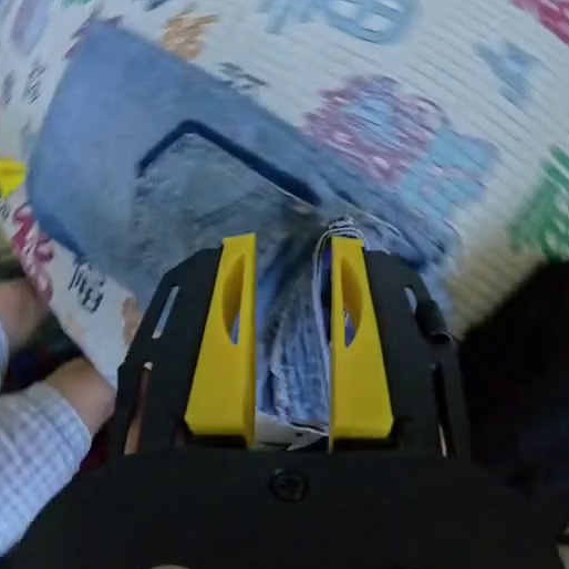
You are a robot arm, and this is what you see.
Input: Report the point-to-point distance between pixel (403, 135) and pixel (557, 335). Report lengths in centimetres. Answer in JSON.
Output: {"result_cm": 17.3}
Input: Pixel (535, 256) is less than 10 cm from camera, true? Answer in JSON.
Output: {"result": false}
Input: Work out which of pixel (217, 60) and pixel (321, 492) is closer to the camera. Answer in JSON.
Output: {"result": "pixel (321, 492)"}
